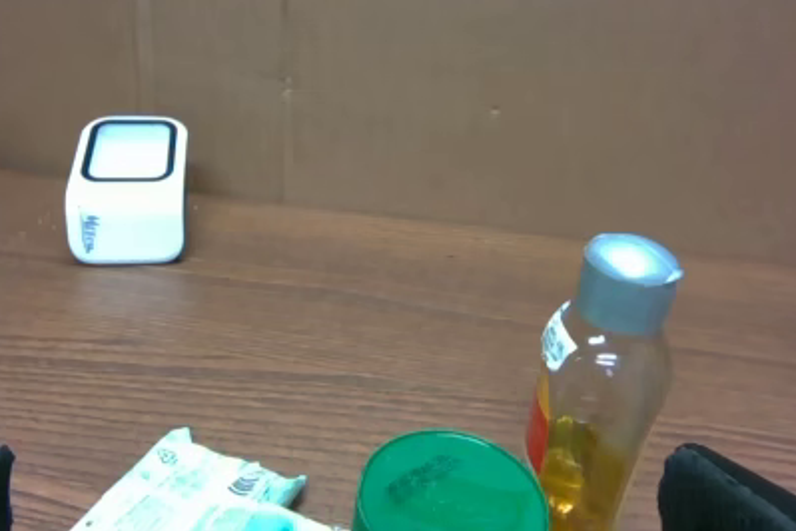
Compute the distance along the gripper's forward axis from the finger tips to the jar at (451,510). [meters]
That'd be 0.082 m.

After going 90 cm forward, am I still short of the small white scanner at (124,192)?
no

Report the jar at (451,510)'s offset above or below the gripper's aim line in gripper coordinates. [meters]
The TCP, moving up or down in the gripper's own frame to center on the jar at (451,510), needs to go 0.096 m down.

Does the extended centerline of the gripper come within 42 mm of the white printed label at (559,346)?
no

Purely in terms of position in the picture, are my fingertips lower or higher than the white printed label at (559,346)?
The fingertips are lower in the picture.

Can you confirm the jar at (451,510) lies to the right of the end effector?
yes

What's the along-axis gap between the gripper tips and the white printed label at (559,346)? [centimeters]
12.1 cm along the approach axis.

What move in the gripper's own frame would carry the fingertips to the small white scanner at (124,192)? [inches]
Move 7.0 in to the left, 4.2 in down and 15.7 in forward.

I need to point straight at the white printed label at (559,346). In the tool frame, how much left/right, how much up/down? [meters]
The in-plane displacement from the gripper axis to the white printed label at (559,346) amounts to 0.073 m to the right and 0.059 m down.

